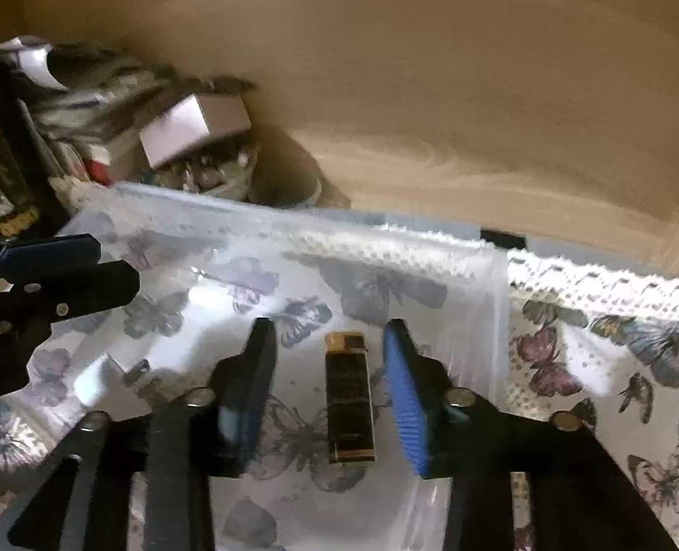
Which of the surface at (66,202) and the surface at (45,52) is the camera farther from? Answer in a sentence.

Of the surface at (66,202) and the surface at (45,52), the camera is farther from the surface at (66,202).

So how far away from us is the surface at (184,188) in this picture? Round it. Answer in a sentence.

The camera sees the surface at (184,188) at a depth of 10 inches.

From this vantage point, how far off is the surface at (315,151)? Round it. Answer in a sentence.

The range from the camera to the surface at (315,151) is 12 inches.

I want to know how far the surface at (315,151) is from the surface at (184,188). Round it. Answer in a sentence.

In the real scene, the surface at (315,151) and the surface at (184,188) are separated by 5 inches, point to point.

